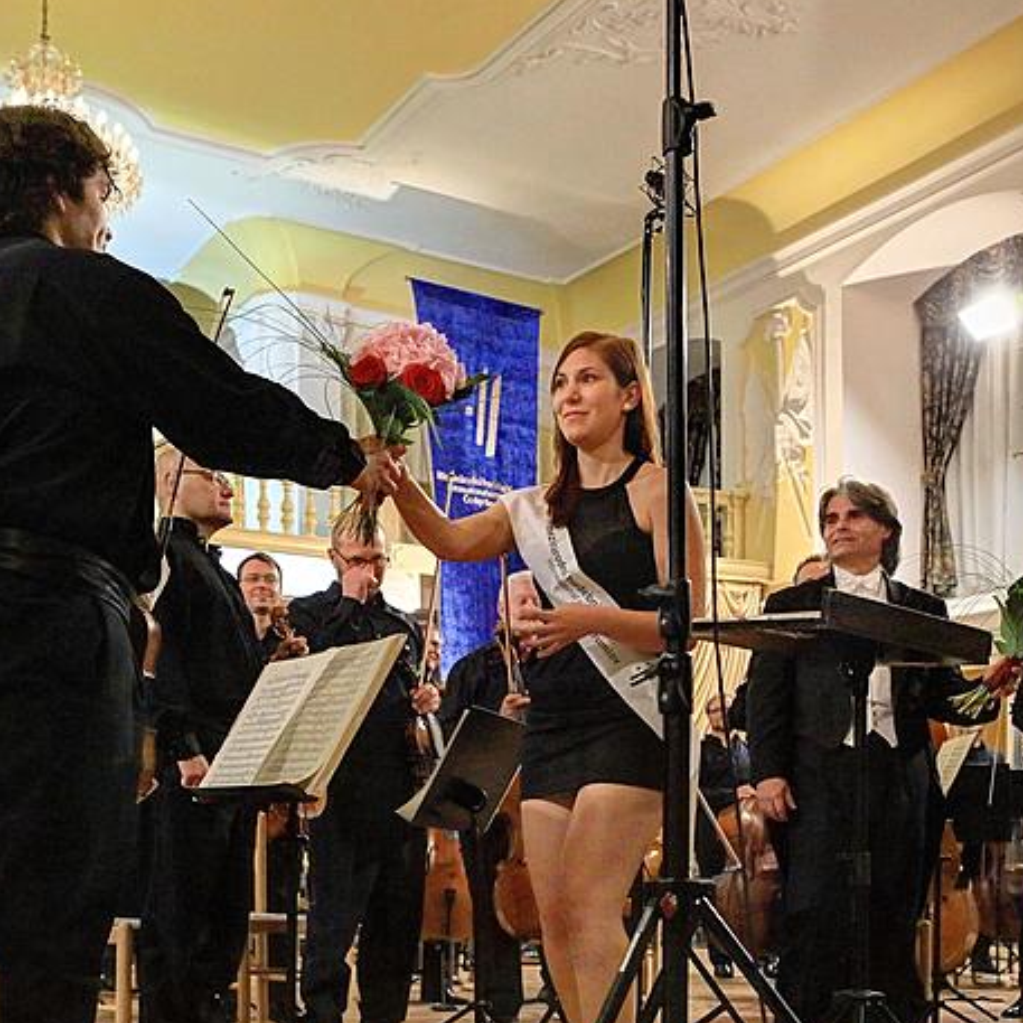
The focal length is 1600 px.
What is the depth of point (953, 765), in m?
5.082
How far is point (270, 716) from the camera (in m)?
3.129
